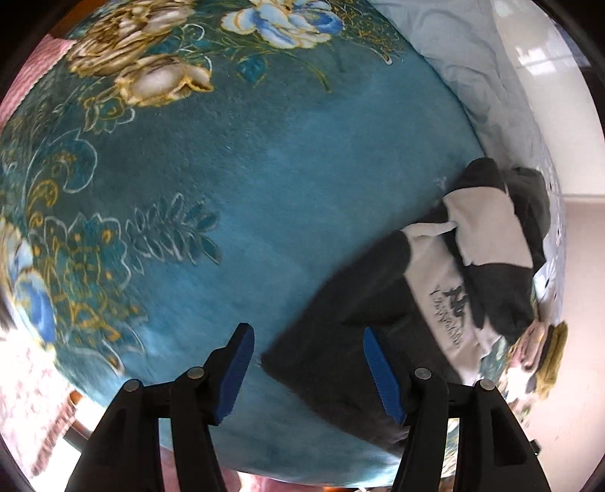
As far as I can tell, the spot at 400,315 is 26.4 cm from the camera.
In the real scene, the spot at 405,394 and the spot at 206,146 are separated by 23.6 cm, point to point.
Measured from the camera, the spot at 297,411 is 24.0 cm away.
The camera sees the spot at 215,249 at a depth of 19.9 cm.
Measured from the camera, the closer of the spot at 405,394 and the spot at 206,146 is the spot at 405,394.
The distance separating the spot at 400,315 and the spot at 215,249 is roughly 22.3 cm.
Measured from the camera, the spot at 422,169 is 27.7 cm away.
